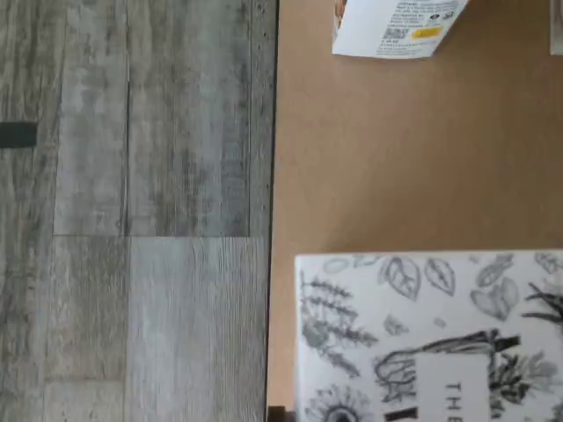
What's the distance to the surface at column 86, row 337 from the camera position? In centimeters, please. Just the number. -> 36.1
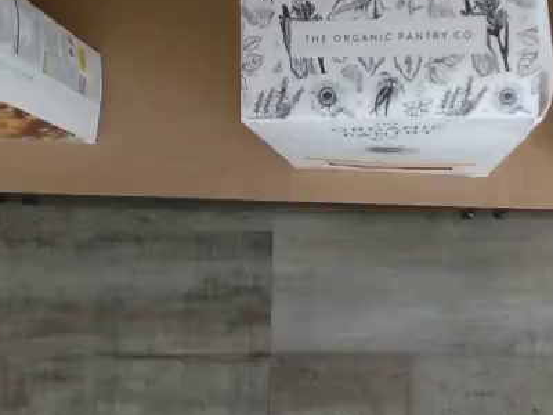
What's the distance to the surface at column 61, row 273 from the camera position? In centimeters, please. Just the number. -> 60.8
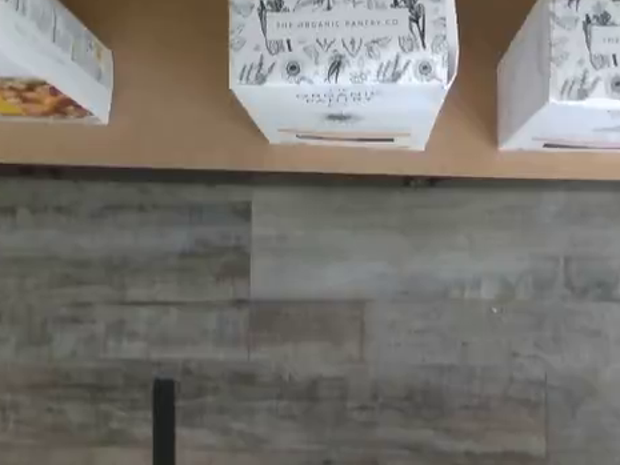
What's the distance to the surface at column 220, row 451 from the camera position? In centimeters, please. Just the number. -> 67.4
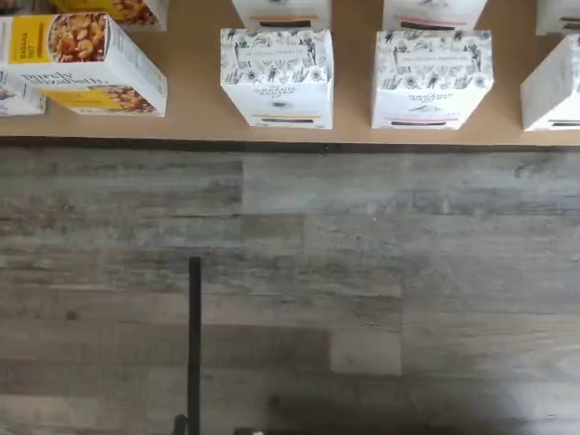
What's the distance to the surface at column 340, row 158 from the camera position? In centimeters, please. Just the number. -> 84.3
